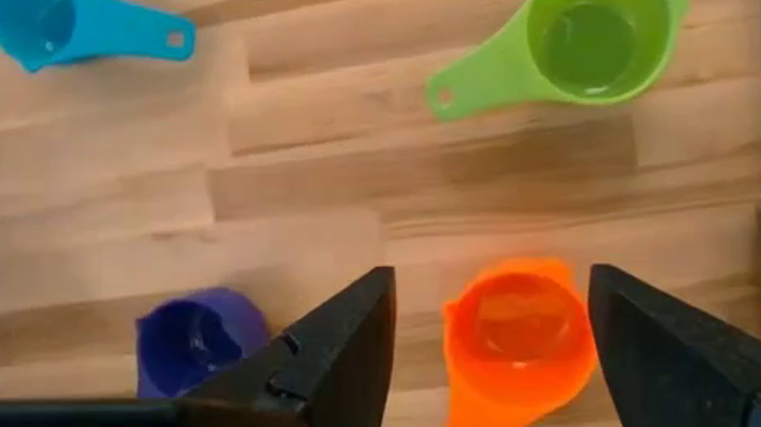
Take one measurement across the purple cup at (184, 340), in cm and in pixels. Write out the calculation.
True size: about 8.2 cm
Edge pixels: (137, 369), (250, 303)
Size in pixels = sqrt((250 - 137)^2 + (369 - 303)^2) = 131 px
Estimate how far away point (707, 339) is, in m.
0.07
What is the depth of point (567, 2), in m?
0.32
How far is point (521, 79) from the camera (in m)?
0.29
